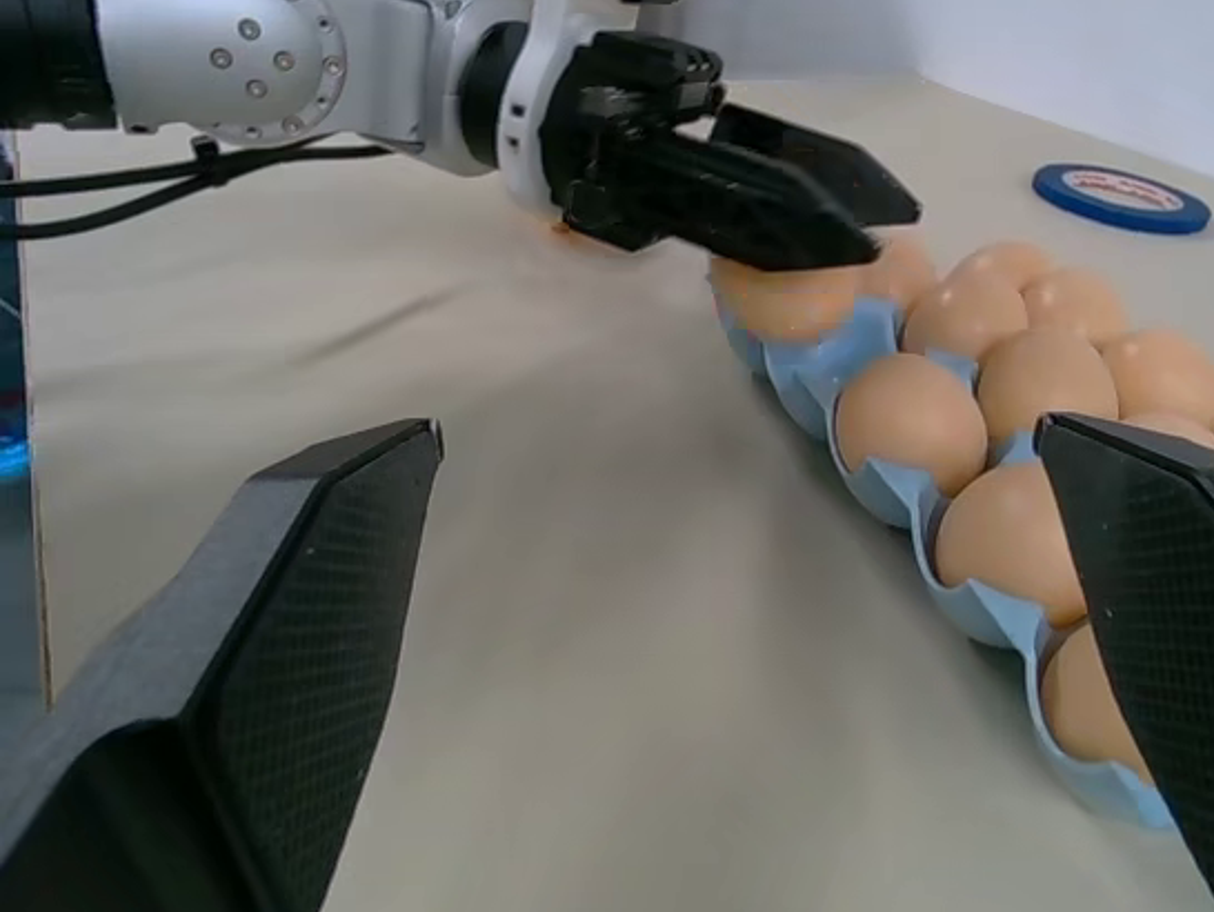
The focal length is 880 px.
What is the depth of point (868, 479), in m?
0.256
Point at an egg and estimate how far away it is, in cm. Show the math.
Location: (906, 412)
Edges: (840, 401), (986, 439)
Span in pixels = √((986 - 840)² + (439 - 401)²) = 151 px
Real span ≈ 4.6 cm
Depth = focal length × real span / span in pixels = 880 × 4.6 / 151 = 26.8 cm
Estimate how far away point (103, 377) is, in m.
0.314
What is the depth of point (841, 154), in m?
0.304
